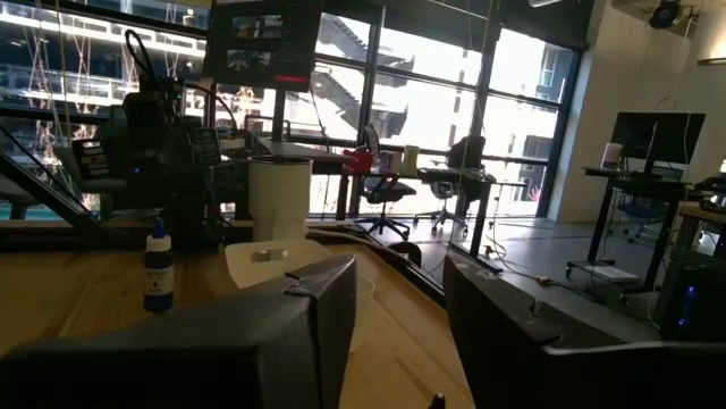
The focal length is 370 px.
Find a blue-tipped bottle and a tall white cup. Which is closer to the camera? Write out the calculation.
Blue-tipped bottle: pixel (157, 259), depth ≈ 45.4 cm
Tall white cup: pixel (280, 174), depth ≈ 60.3 cm
Compare the depths: 45.4 < 60.3
Closer: blue-tipped bottle
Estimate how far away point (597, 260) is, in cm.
343.5
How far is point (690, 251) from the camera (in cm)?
260.7
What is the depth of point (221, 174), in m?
0.80
